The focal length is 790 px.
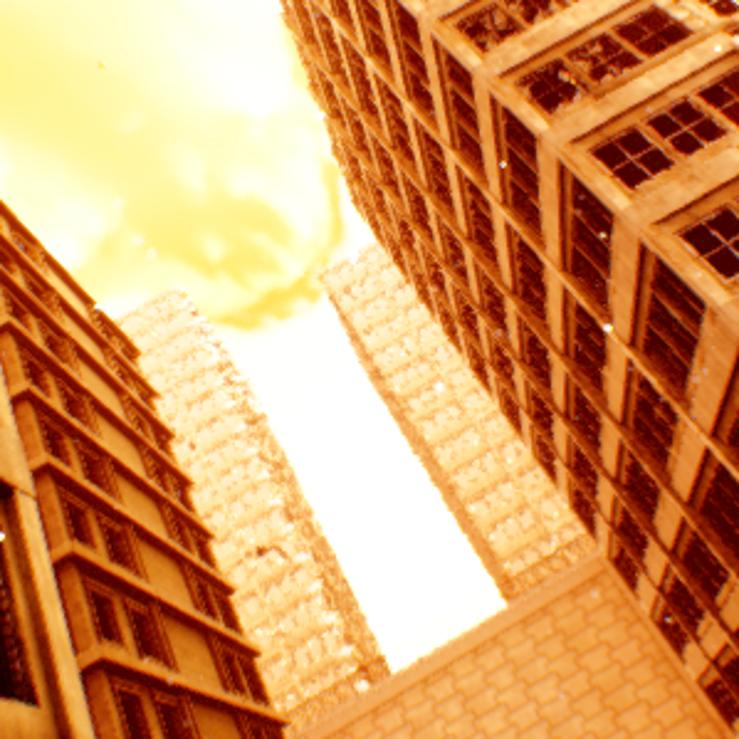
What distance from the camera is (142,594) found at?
25.6 metres

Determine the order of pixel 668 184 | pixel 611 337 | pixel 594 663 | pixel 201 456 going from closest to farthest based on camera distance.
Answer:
pixel 668 184 → pixel 611 337 → pixel 594 663 → pixel 201 456

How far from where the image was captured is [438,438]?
245ft

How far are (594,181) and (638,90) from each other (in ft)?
9.68

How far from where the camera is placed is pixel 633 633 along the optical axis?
55063 mm

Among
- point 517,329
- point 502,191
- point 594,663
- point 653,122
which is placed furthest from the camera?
point 594,663

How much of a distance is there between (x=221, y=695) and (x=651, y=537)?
15.7m

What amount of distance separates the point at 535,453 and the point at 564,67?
2469cm

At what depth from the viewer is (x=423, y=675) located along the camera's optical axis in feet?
185

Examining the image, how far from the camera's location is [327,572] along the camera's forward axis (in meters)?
81.1

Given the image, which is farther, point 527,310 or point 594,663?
point 594,663

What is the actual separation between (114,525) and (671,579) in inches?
793

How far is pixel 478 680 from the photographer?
183ft

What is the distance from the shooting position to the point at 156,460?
36.7 meters

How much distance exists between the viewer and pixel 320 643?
68487mm

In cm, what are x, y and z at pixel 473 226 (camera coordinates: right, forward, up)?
(375, 2867, 532)

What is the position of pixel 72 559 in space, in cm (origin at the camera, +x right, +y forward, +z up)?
(-823, 2199, -518)

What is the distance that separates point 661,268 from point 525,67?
611cm

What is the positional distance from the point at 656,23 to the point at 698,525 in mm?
16176

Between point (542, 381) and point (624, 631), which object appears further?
point (624, 631)

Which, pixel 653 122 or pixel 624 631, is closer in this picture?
pixel 653 122

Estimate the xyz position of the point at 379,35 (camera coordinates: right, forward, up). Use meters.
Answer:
(0.32, 26.45, 11.53)

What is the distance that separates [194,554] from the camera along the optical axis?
34.2m
